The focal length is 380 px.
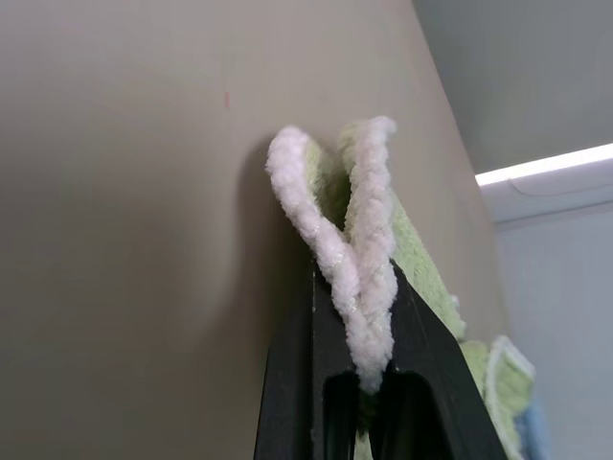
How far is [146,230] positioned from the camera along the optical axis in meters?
0.078

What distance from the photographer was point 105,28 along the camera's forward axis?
3.08 inches

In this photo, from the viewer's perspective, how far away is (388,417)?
2.52 inches

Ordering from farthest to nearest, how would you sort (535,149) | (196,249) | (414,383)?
(535,149), (196,249), (414,383)

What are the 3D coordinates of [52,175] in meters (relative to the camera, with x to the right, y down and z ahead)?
(-0.045, -0.010, 0.066)

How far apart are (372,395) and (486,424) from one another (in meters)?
0.017

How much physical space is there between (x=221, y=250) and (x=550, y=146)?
3.111ft

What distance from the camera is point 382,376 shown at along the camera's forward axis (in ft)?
0.199

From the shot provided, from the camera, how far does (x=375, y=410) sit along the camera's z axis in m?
0.065

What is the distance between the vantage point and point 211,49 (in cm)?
10.4

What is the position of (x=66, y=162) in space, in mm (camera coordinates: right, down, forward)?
(-44, -13, 69)

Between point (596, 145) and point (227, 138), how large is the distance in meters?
0.991

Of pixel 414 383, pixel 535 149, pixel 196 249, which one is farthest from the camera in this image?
pixel 535 149

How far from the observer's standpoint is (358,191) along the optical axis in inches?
3.36

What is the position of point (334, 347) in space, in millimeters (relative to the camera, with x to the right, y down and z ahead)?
(5, 19, 61)

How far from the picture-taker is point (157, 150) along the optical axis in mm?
84

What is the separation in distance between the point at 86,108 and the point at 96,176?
0.014 metres

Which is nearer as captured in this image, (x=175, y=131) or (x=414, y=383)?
(x=414, y=383)

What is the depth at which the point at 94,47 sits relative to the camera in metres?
0.075

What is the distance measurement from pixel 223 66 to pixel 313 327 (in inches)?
3.16

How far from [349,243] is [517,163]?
3.063 feet

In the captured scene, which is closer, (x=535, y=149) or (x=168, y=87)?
(x=168, y=87)
